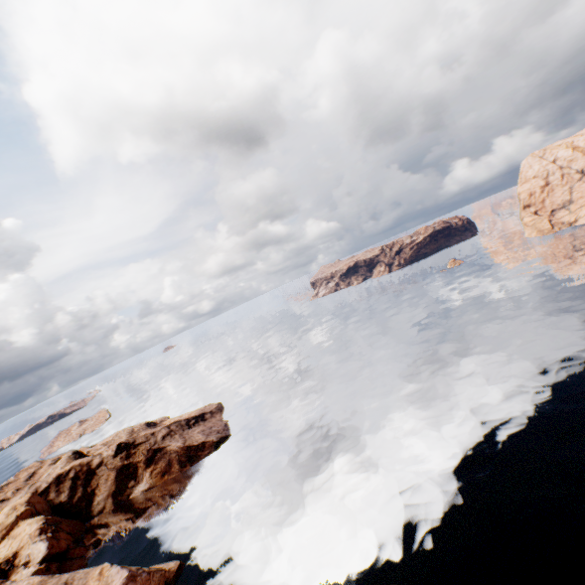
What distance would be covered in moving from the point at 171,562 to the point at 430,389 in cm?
4344

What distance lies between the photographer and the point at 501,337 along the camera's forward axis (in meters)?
58.6

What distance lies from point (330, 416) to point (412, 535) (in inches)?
1097

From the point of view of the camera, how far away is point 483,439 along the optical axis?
123 ft

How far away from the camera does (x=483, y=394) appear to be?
1786 inches

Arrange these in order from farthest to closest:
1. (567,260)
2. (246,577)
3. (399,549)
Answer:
(567,260), (246,577), (399,549)

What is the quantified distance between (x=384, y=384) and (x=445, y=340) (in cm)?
1801

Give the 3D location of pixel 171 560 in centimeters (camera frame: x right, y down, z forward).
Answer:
(-1573, 3500, 3998)

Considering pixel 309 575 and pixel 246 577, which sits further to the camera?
pixel 246 577

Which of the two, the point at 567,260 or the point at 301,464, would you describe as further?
the point at 567,260

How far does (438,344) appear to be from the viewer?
66806mm

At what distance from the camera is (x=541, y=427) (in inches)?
1406

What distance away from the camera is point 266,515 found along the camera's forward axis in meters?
40.5

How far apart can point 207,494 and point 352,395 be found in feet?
100.0

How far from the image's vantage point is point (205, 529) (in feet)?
141

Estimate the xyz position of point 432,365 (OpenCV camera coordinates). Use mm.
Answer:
(26156, 14084, 59235)

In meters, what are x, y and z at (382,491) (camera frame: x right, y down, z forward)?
(10.55, 23.43, 36.51)

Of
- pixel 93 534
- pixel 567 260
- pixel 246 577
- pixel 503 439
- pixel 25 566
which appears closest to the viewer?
pixel 246 577

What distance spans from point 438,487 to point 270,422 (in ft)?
124

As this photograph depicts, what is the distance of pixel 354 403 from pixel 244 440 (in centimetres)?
2326

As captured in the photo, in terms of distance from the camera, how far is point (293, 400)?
70679mm

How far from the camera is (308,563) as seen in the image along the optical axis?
3172 centimetres

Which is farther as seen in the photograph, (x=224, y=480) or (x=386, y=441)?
(x=224, y=480)
